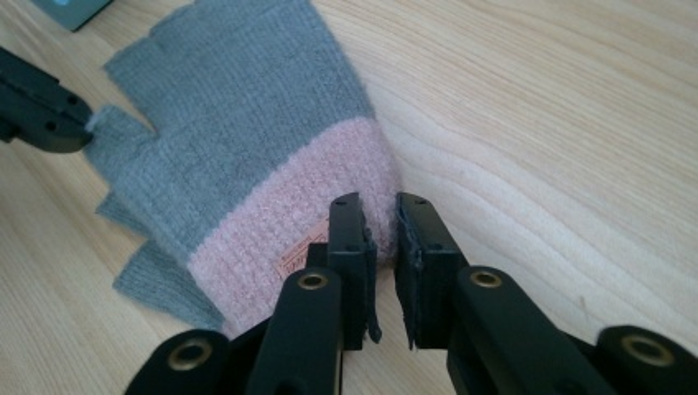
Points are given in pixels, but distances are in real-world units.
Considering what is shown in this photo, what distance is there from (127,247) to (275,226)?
11.4 centimetres

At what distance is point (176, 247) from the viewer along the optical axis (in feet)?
0.437

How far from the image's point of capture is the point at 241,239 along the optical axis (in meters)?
0.127

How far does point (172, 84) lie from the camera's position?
0.170 meters

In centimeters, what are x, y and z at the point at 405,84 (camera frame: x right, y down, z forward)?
(3.2, -6.3, 20.1)

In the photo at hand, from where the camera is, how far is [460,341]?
0.071m

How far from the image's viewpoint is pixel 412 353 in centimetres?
15.3

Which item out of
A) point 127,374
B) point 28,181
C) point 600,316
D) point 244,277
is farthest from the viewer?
point 28,181

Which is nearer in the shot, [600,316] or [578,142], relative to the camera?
[600,316]

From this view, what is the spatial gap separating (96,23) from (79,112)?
169 mm

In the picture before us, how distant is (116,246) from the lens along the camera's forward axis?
192mm

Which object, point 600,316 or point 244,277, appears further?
point 600,316

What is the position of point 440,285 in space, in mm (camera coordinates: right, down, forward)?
(19, 18, 74)

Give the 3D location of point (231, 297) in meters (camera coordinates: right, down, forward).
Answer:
(-0.039, 0.033, 0.119)

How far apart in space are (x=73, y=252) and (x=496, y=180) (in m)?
0.227

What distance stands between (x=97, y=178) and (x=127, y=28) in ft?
0.381

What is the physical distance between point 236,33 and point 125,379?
0.576ft

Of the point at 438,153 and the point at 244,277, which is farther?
the point at 438,153

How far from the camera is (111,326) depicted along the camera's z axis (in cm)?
17.7

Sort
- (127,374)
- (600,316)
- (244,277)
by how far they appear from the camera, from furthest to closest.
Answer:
(127,374) > (600,316) > (244,277)

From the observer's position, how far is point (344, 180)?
131mm

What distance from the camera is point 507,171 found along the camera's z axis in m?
0.175

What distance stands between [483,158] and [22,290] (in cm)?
25.3
